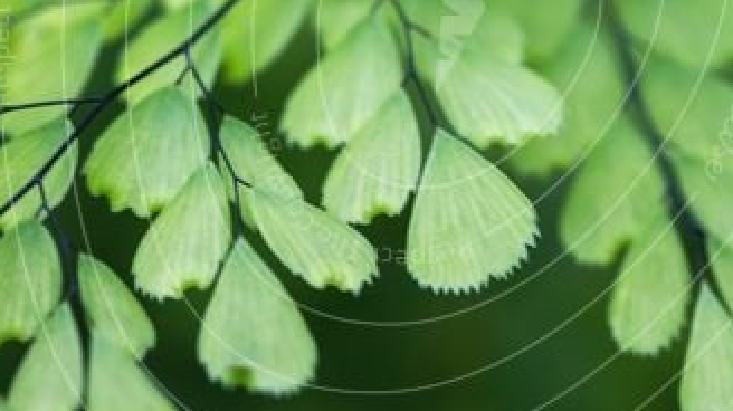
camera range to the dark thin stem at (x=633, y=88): 19.9 centimeters
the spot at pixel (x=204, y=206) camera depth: 18.5 centimeters
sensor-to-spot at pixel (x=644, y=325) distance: 19.5 centimeters
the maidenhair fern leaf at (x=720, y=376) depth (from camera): 19.9 centimeters
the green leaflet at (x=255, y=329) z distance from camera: 18.8 centimeters
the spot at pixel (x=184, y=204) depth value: 18.5 centimeters
